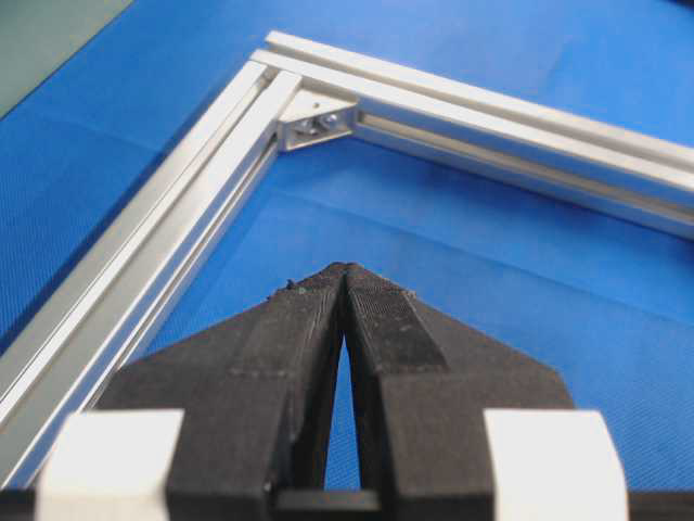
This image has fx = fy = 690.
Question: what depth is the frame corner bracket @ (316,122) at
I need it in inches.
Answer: It's roughly 13.0 inches from the lens.

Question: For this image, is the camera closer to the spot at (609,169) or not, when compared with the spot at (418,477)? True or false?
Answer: False.

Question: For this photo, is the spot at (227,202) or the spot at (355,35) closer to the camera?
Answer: Looks like the spot at (227,202).

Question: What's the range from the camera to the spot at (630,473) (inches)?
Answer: 9.5 inches from the camera.

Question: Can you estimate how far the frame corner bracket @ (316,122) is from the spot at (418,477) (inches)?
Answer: Around 11.1 inches, point to point.

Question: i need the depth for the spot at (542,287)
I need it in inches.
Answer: Its depth is about 11.5 inches.

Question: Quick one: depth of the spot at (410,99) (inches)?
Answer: Depth: 12.8 inches.

